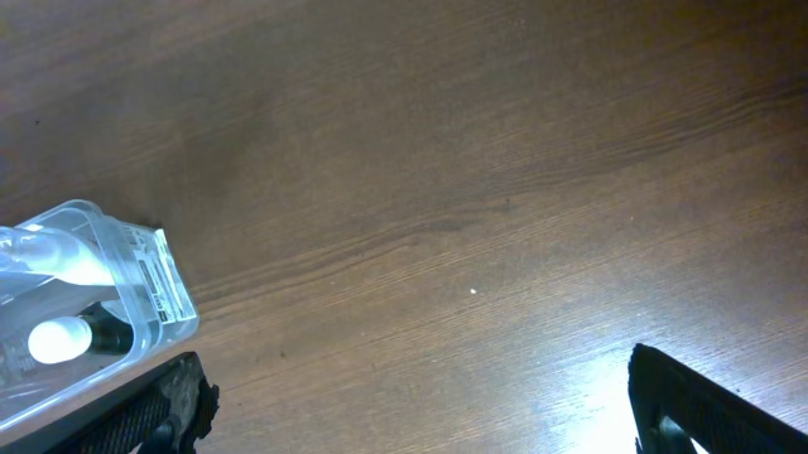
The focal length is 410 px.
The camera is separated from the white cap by 28.1 cm.
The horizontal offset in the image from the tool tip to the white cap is 23.7 cm to the left.
